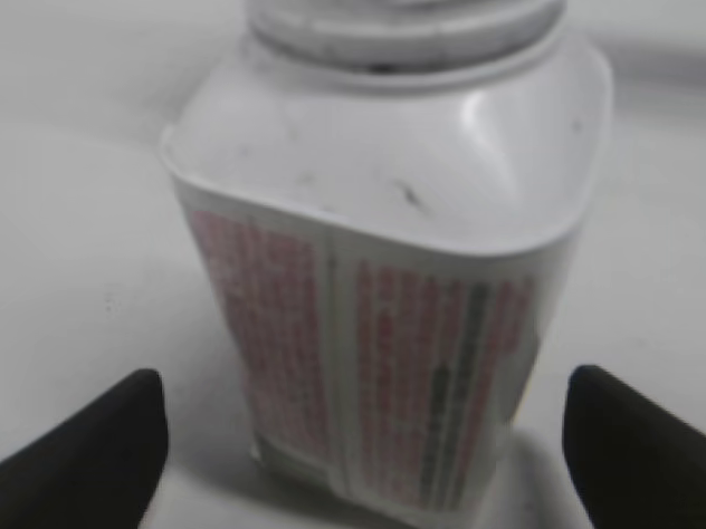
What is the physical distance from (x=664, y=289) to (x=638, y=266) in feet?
0.035

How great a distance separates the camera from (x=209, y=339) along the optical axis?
16.0 centimetres

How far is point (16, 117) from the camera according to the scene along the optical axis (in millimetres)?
235

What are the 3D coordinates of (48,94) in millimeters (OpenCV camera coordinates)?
(-136, -76, 247)

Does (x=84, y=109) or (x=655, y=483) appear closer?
(x=655, y=483)

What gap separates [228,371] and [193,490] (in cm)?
3.2

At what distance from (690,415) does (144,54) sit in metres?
0.271

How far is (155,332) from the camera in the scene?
0.532 feet

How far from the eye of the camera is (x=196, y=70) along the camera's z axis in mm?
261

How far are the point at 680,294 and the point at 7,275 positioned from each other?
8.52 inches

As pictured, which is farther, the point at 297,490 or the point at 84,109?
the point at 84,109

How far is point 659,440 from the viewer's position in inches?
3.44

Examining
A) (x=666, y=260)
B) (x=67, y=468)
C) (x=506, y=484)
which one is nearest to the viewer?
(x=67, y=468)

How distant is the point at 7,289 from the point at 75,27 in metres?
0.174

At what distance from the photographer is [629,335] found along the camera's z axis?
0.165 m

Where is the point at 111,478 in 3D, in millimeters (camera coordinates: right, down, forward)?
(-42, 37, 97)

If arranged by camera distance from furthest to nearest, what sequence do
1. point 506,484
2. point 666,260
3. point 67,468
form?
point 666,260, point 506,484, point 67,468

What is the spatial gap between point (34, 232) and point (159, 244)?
0.145 feet

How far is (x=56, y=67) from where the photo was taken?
10.24 inches

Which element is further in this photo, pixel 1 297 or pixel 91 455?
pixel 1 297

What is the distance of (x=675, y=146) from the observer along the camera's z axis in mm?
232

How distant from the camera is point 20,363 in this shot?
155 millimetres

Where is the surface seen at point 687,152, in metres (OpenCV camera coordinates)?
(0.140, -0.047, 0.230)
